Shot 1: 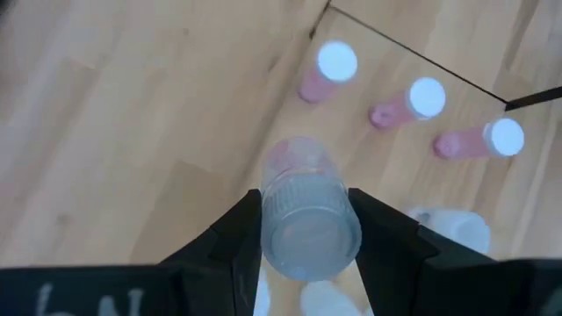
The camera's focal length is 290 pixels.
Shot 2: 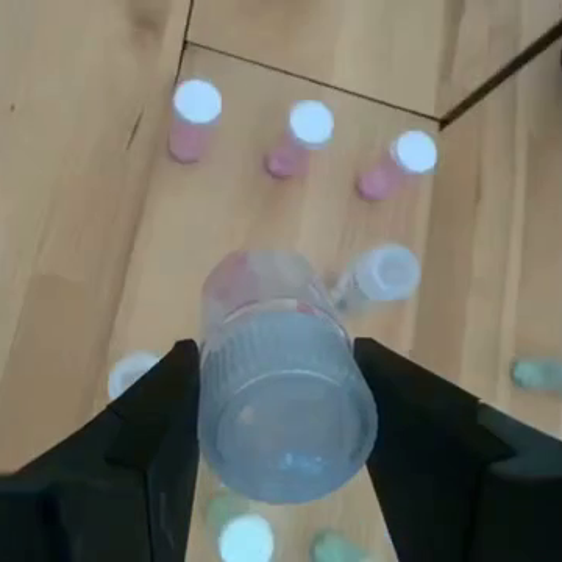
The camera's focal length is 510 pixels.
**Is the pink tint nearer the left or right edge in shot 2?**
left

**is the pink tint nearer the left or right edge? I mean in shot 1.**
right

